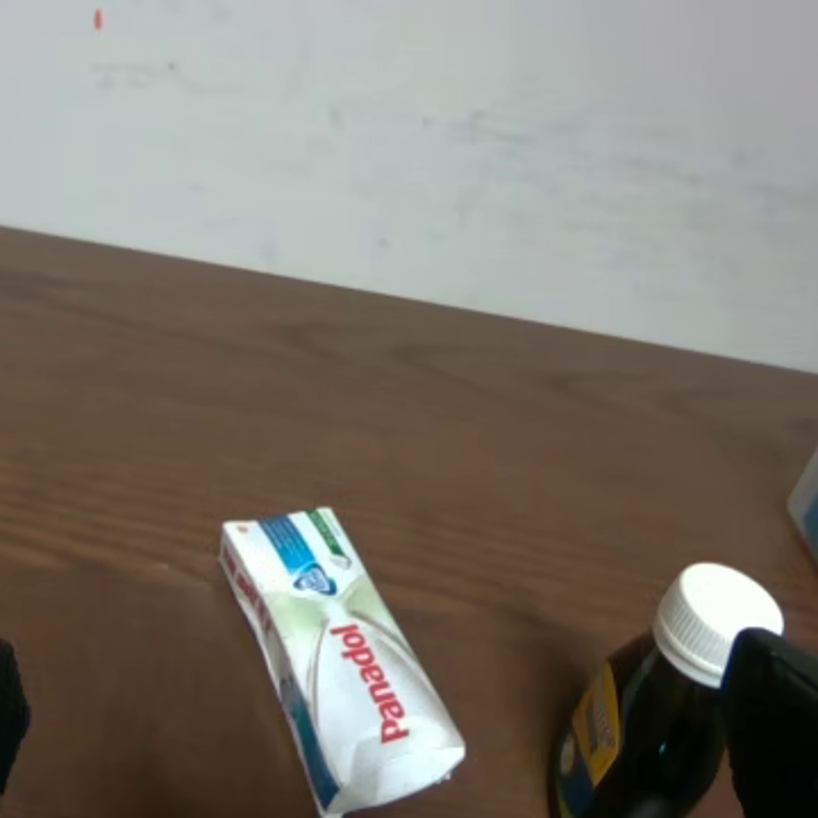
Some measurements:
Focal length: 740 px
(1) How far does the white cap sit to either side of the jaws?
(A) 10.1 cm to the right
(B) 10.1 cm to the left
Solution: A
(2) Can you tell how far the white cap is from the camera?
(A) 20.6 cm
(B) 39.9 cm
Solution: A
